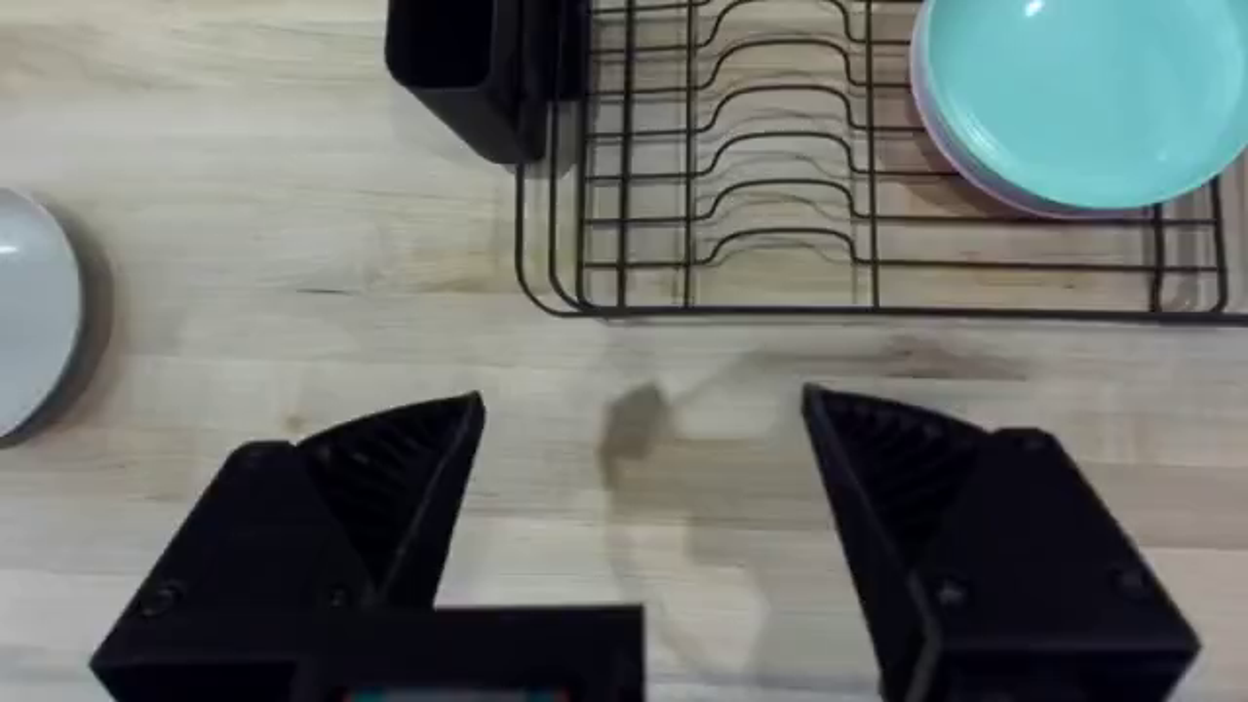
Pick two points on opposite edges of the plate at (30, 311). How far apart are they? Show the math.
Real size ≈ 13.3 cm
Edges: (41, 207), (41, 406)
Size in pixels = 406 − 207 = 199 px
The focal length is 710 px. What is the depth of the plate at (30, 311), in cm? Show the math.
Distance = focal length × real size ÷ size in pixels = 710 × 13.3 ÷ 199 = 47.5 cm
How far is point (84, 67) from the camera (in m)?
0.490
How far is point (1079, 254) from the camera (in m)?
0.421
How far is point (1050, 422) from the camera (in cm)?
41.1
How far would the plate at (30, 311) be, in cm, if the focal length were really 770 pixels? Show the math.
Distance = focal length × real size ÷ size in pixels = 770 × 13.3 ÷ 199 = 51.5 cm
